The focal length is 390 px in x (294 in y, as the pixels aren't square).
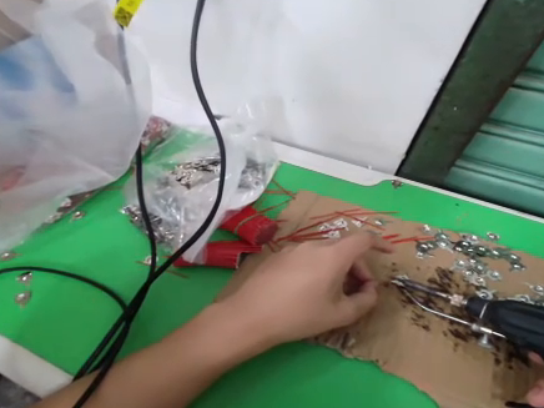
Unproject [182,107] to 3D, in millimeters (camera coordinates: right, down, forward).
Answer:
(-122, -178, 529)

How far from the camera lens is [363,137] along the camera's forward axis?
46.9 cm

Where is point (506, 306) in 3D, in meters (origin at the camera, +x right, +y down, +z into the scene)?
(0.172, 0.098, 0.290)

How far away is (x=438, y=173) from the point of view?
47.2 cm

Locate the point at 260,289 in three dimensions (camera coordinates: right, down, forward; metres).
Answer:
(-0.008, 0.082, 0.296)

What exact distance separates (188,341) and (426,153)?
358 mm

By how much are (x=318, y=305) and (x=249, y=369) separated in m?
0.09

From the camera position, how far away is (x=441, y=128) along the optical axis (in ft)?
1.33

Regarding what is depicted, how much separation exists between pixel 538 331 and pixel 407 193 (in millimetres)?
219

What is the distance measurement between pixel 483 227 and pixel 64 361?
425 mm

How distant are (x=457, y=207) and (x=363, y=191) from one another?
0.11 metres

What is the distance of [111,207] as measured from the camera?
43.5 centimetres

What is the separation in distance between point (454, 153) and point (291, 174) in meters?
0.19

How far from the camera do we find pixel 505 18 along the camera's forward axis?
280 millimetres

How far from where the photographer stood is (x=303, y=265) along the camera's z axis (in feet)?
1.00

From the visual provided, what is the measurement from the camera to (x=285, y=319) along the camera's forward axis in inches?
11.13

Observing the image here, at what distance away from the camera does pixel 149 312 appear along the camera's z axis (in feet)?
1.24

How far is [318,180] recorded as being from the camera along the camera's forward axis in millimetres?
463
